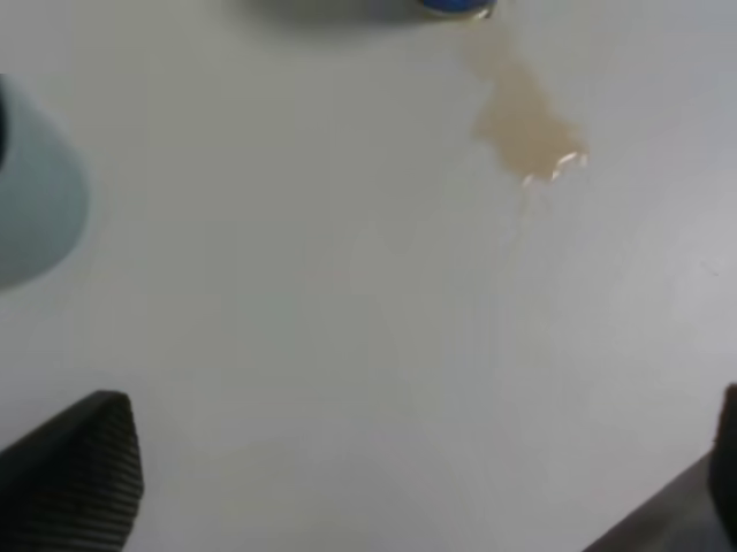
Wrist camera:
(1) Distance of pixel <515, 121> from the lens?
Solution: Approximately 28.0 cm
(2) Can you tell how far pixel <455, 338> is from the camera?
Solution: Approximately 26.1 cm
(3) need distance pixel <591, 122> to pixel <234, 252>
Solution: Approximately 15.1 cm
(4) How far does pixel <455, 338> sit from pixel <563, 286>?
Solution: Approximately 4.7 cm
